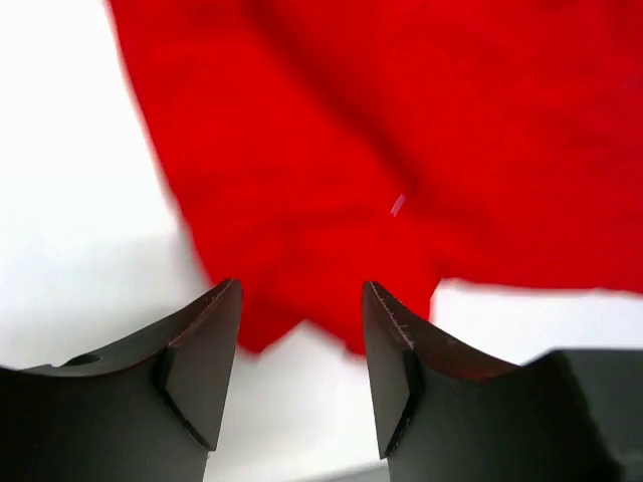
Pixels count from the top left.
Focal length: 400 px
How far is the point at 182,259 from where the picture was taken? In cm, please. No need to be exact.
The camera sees the point at 182,259 at a depth of 21cm.

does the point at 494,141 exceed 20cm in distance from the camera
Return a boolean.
True

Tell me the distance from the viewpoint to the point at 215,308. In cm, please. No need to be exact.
The point at 215,308 has a depth from the camera of 12cm.

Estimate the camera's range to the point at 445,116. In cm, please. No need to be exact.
Looking through the camera, the point at 445,116 is about 25cm away.

